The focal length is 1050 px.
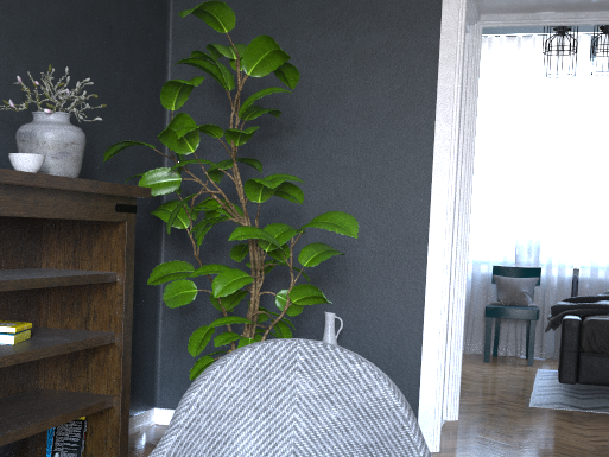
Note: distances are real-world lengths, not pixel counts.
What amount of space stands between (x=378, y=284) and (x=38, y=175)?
2.37 m

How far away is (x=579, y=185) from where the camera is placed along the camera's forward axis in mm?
9394

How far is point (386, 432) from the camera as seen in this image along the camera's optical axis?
198 cm

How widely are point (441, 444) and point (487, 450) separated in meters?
0.23

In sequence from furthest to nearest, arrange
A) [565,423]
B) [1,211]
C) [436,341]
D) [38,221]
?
[565,423], [436,341], [38,221], [1,211]

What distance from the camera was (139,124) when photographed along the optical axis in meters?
5.08

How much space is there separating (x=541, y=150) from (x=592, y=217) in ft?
2.37

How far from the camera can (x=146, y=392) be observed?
17.3 ft

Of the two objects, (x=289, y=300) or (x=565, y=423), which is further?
(x=565, y=423)

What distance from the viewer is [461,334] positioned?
236 inches

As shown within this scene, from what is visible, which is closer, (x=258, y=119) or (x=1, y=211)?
(x=1, y=211)

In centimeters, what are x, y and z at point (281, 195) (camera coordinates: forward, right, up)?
(440, -10, 14)

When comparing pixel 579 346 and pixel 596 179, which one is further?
pixel 596 179

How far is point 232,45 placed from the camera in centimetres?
441

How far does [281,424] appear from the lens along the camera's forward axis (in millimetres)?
2036

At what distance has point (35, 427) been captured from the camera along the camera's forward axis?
3.30 metres

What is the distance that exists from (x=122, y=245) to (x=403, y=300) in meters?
1.70

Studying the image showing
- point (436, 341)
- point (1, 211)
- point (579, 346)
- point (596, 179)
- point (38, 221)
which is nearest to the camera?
point (1, 211)

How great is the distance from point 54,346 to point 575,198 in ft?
22.2

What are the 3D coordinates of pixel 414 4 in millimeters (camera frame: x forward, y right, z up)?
(5129, 507, 1042)

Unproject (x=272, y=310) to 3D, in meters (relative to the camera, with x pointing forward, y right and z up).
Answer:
(5.27, -0.16, -0.41)

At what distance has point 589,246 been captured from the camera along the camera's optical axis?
9331mm

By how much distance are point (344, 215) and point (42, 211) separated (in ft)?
3.85
